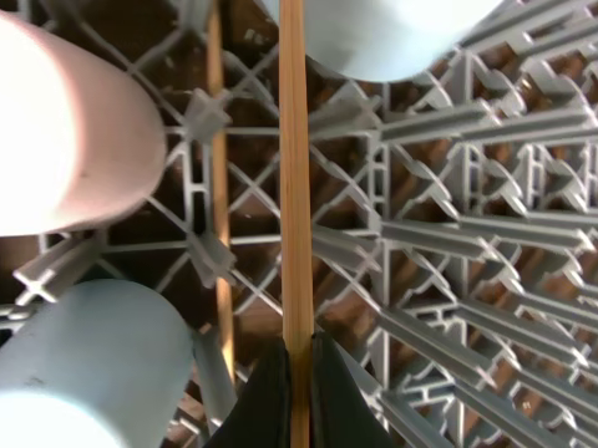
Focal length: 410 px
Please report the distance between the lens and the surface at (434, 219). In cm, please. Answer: 24.6 centimetres
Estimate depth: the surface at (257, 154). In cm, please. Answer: 21.0 centimetres
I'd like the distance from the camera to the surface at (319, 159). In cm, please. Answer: 21.8 centimetres
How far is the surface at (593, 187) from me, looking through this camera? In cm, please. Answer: 27.9 centimetres
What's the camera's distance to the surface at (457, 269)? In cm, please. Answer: 25.1 centimetres
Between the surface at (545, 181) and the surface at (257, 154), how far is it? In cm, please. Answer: 19.4 centimetres
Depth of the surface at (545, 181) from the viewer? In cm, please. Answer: 27.0 centimetres
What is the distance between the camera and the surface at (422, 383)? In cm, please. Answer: 25.2 centimetres
